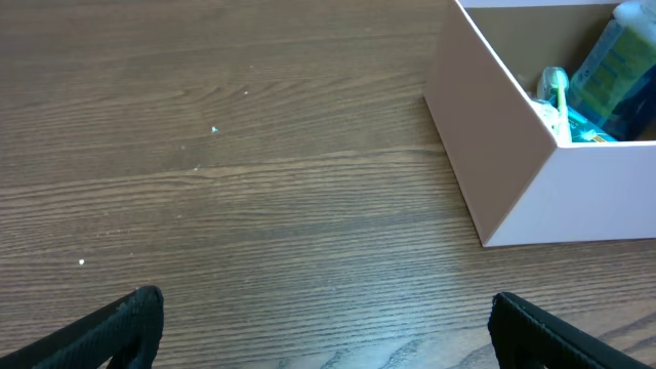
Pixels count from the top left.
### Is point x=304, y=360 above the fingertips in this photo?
no

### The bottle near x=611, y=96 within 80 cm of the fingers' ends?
yes

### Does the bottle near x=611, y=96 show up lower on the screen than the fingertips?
no

